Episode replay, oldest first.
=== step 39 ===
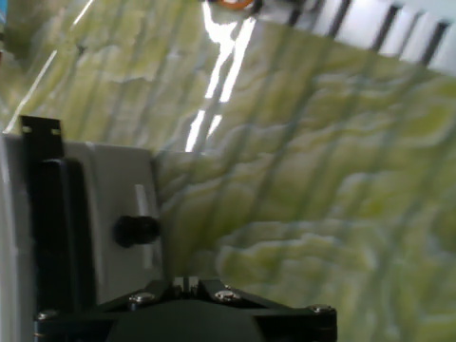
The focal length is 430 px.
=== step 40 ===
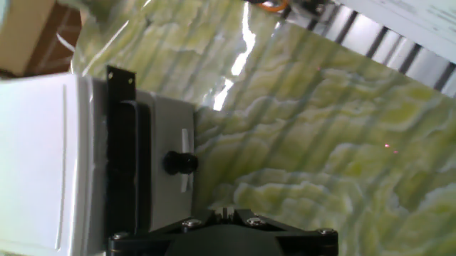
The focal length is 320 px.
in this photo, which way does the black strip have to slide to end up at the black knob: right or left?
left
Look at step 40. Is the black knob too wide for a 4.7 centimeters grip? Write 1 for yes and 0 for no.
0
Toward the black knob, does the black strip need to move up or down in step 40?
down
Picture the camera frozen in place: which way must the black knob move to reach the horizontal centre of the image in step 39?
right
